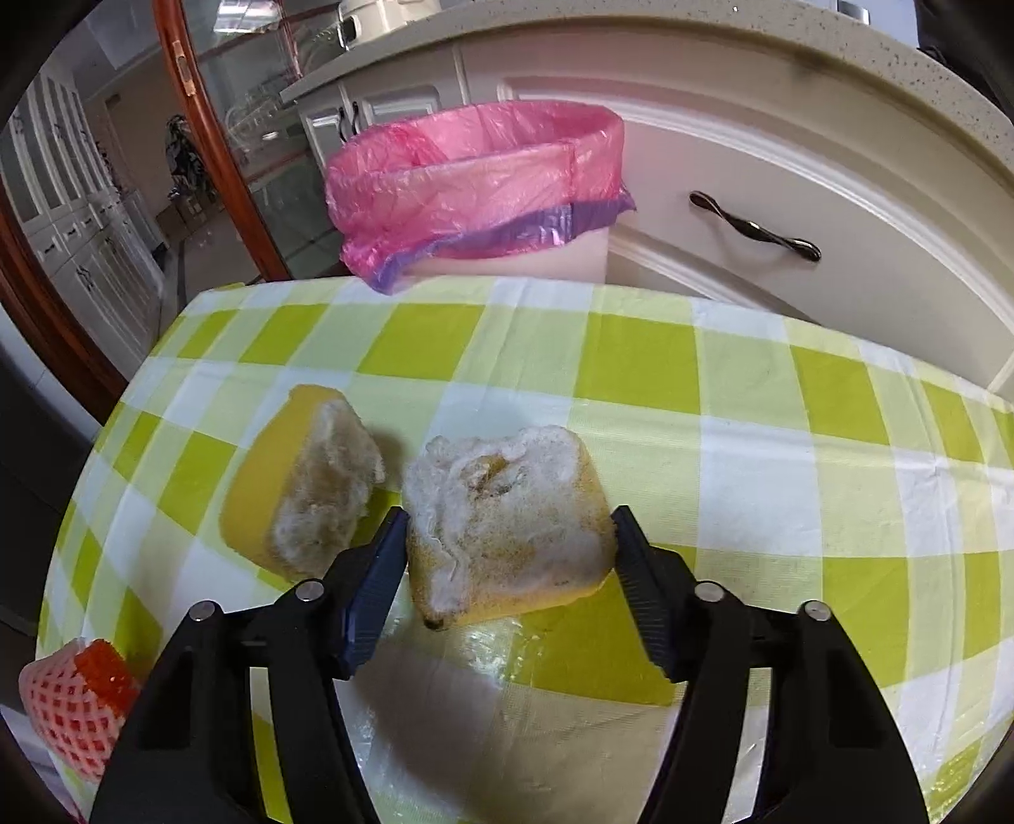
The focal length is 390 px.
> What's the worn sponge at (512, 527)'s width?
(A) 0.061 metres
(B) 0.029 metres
A
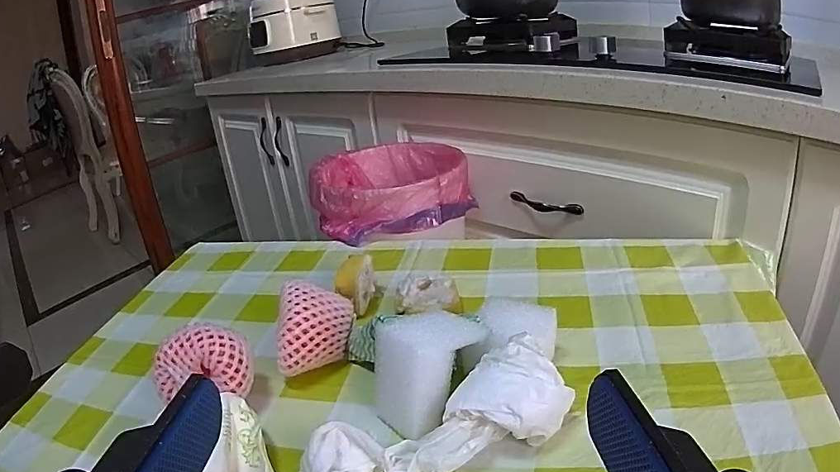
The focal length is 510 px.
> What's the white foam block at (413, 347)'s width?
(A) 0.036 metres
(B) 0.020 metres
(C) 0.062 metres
C
